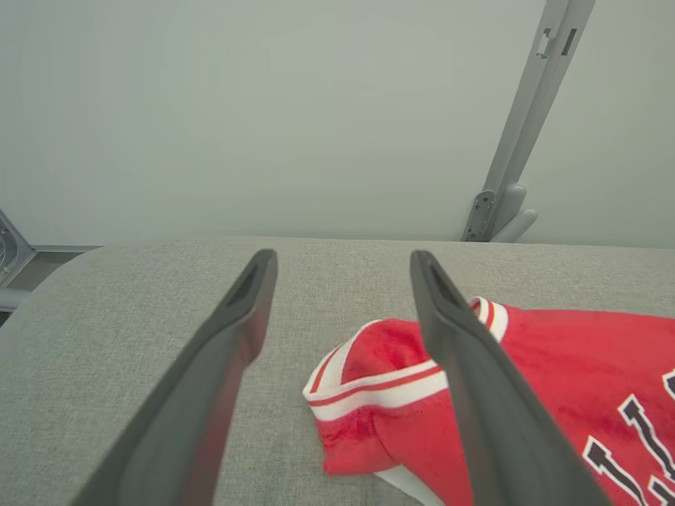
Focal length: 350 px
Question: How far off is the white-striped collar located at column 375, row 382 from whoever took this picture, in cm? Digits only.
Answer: 19.4

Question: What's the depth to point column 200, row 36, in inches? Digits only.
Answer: 18.1

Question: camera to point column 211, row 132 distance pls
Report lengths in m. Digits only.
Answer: 0.561

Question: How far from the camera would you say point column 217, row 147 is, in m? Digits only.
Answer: 0.579

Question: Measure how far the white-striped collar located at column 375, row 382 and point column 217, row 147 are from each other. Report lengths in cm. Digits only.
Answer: 51.3

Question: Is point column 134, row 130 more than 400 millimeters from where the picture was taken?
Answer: Yes

